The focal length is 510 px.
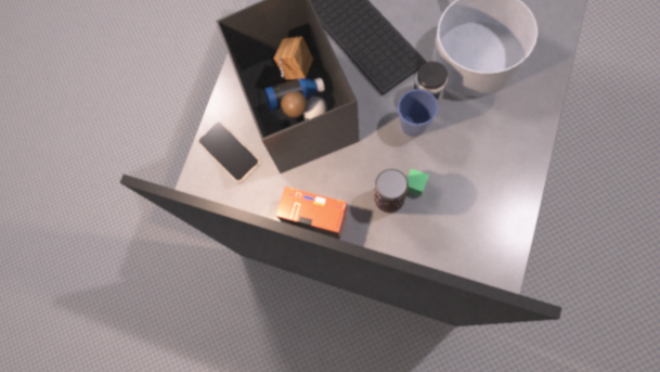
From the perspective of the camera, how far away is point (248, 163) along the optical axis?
120.1 cm

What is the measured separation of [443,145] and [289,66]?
15.37 inches

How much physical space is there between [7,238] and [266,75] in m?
1.532

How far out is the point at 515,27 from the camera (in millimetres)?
1209

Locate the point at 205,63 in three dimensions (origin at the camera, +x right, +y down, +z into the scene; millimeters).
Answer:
(-549, -542, 2200)

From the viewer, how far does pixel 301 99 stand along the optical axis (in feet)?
3.629

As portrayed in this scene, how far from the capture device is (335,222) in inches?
42.25

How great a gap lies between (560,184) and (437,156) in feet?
3.170

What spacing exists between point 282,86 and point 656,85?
5.160ft

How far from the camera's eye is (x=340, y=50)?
1273 millimetres

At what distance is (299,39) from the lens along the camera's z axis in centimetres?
113.8

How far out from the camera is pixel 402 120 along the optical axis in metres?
1.118

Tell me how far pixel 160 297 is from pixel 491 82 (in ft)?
4.706

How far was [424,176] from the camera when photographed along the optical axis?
1.129 metres

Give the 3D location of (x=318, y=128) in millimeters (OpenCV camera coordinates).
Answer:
(-25, -117, 1038)

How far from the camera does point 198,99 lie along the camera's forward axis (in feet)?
7.069

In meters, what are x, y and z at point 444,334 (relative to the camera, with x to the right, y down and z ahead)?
(0.395, 0.515, 1.830)
